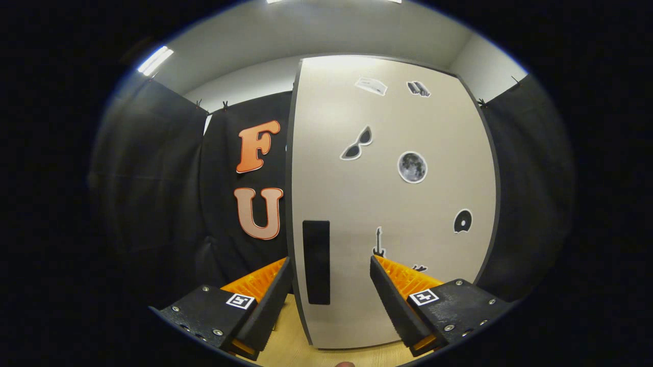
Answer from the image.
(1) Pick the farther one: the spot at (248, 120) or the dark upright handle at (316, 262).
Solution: The spot at (248, 120).
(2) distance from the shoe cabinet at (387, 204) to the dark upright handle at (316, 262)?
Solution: Approx. 12.3 centimetres.
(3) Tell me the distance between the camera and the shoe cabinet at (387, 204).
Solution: Approx. 19.6 centimetres.
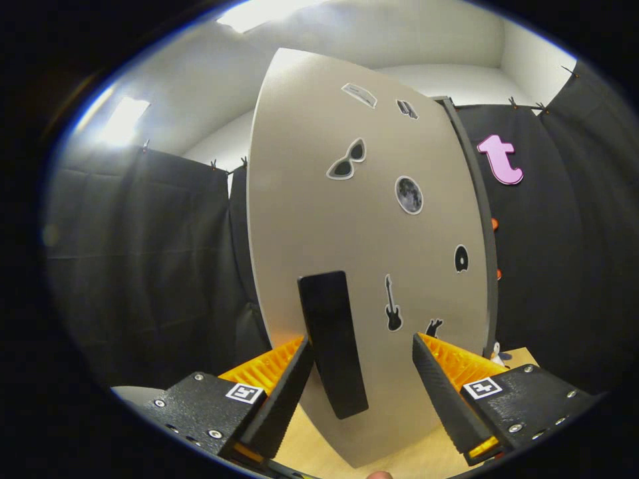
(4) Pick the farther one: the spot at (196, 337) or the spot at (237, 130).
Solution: The spot at (237, 130).
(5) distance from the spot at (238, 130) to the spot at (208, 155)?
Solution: Approx. 47.9 centimetres.
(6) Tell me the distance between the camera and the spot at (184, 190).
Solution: Approx. 96.7 centimetres.
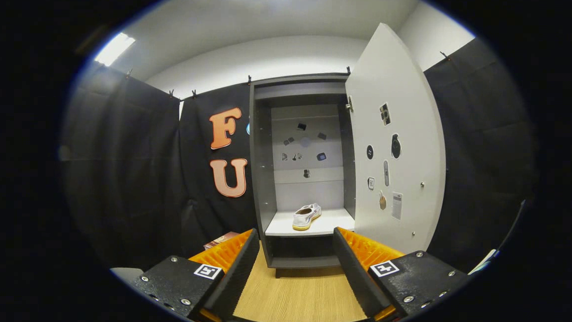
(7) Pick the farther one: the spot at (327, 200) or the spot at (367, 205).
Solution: The spot at (327, 200).
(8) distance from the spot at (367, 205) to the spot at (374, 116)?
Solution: Approx. 27.0 centimetres.
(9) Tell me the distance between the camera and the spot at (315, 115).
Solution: Approx. 80.0 centimetres.
